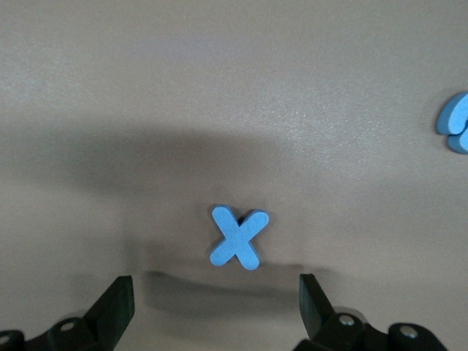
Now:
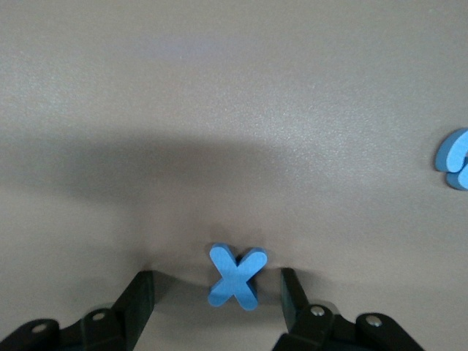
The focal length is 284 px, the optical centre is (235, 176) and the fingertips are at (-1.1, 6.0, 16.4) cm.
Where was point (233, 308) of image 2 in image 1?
[235, 268]
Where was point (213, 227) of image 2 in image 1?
[216, 190]
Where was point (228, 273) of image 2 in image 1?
[230, 233]
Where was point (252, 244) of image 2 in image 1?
[254, 206]
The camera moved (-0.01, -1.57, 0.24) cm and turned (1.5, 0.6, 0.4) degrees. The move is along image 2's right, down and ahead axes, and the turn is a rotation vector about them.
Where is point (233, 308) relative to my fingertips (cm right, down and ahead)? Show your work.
Match in image 1: (235, 268)
Lens distortion: small
Corrected for the turn = (235, 268) rotated by (-1.5, -0.6, -0.4) degrees = (233, 276)
Parallax in y = 276 - 308 = -32 px
Pixels from centre = 276 - 176 = 100 px
Depth = (focal length * move down - pixels from centre * move ahead) / parallax = (284 * (-1.57) - 100 * 0.24) / (-32) = (-445.88 - 24) / (-32) = -469.88 / (-32) = 14.7 cm
Right of the camera = (x - centre x) * depth / focal length = (233 - 235) * 14.7 / 284 = -0.1 cm
Down from the camera = (y - centre y) * depth / focal length = (308 - 176) * 14.7 / 284 = 6.8 cm
From the fingertips = (right, down, depth) - fingertips = (-0.1, 6.8, 14.7) - (-1.1, 6.0, 16.4) = (1.0, 0.8, -1.7) cm
Would the fingertips close on that exact spot? yes
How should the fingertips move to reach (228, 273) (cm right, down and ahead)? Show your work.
Match in image 1: (230, 233)
Lens distortion: small
Corrected for the turn = (230, 233) rotated by (-1.5, -0.6, -0.4) degrees = (227, 241)
Parallax in y = 241 - 273 = -32 px
Pixels from centre = 241 - 176 = 65 px
Depth = (focal length * move down - pixels from centre * move ahead) / parallax = (284 * (-1.57) - 65 * 0.24) / (-32) = (-445.88 - 15.6) / (-32) = -461.48 / (-32) = 14.4 cm
Right of the camera = (x - centre x) * depth / focal length = (228 - 235) * 14.4 / 284 = -0.4 cm
Down from the camera = (y - centre y) * depth / focal length = (273 - 176) * 14.4 / 284 = 4.9 cm
From the fingertips = (right, down, depth) - fingertips = (-0.4, 4.9, 14.4) - (-1.1, 6.0, 16.4) = (0.7, -1.1, -2.0) cm
Would the fingertips close on that exact spot? maybe
